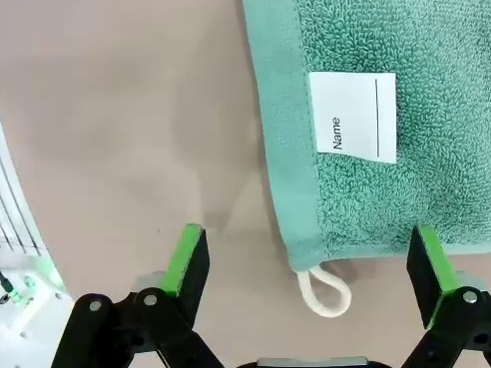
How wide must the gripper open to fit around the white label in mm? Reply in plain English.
That'd be about 30 mm.
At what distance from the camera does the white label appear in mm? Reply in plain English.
Close to 130 mm.
